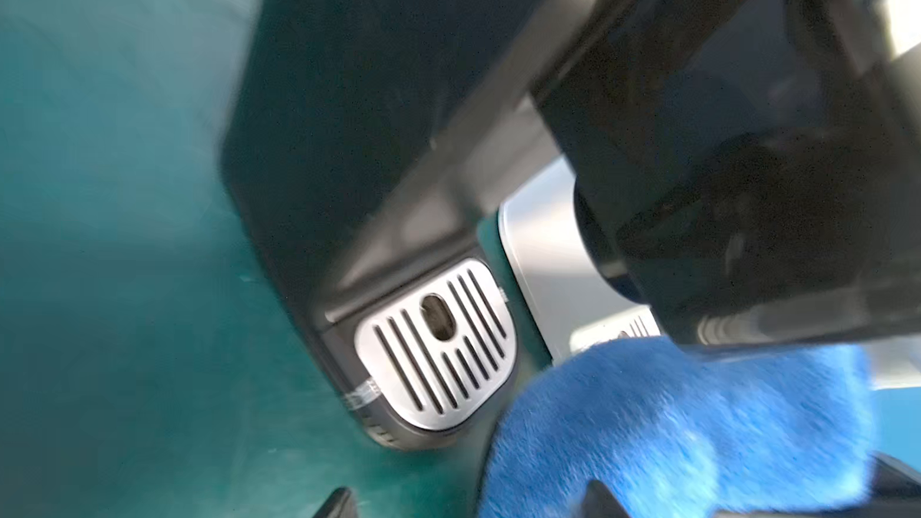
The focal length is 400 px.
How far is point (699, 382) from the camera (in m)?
0.14
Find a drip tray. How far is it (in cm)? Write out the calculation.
Position in the image: (436, 346)
Edges: (410, 290), (477, 409)
Span in the image = √((477 - 410)² + (409 - 290)²) = 137 px
True span ≈ 7.0 cm
Distance from the camera = focal length × true span / span in the image = 400 × 7.0 / 137 = 20.4 cm
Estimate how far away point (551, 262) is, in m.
0.27
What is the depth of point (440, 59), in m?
0.09
